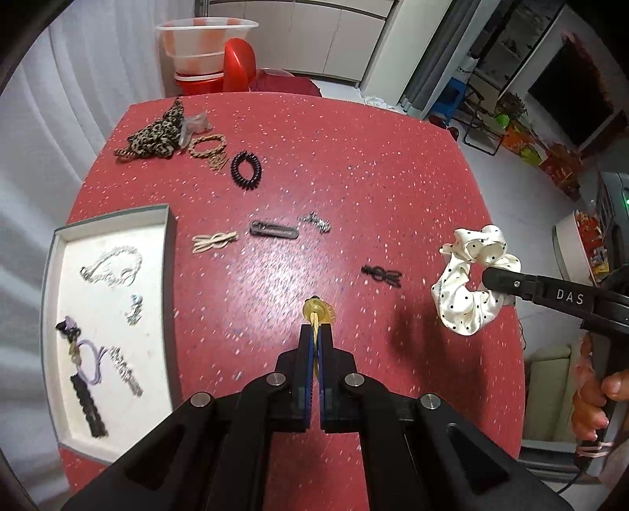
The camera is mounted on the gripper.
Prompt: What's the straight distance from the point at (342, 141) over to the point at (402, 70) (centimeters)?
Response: 143.1

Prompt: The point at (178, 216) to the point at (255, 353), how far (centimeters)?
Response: 18.9

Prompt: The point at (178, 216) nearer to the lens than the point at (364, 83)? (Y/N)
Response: Y.

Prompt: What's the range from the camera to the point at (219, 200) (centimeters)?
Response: 28.1

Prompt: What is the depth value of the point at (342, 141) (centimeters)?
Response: 36.3

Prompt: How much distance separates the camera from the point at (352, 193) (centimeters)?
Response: 32.4

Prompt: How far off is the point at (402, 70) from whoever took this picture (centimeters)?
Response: 112.5

